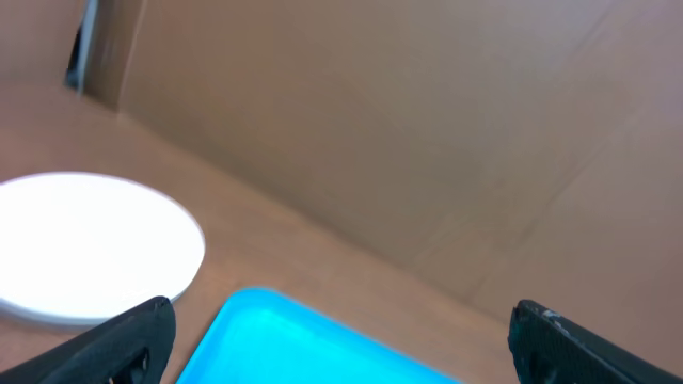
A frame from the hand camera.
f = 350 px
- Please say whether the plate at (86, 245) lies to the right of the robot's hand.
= no
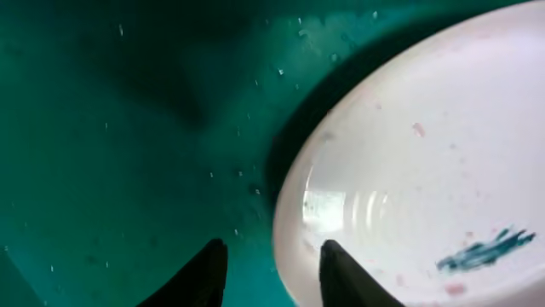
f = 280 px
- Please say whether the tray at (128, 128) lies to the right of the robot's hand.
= no
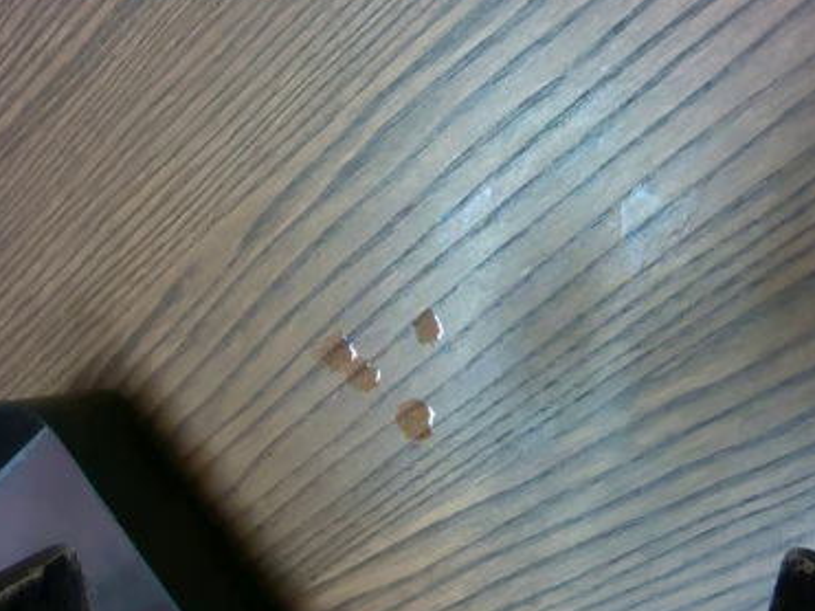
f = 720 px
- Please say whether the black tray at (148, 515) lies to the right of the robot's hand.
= no
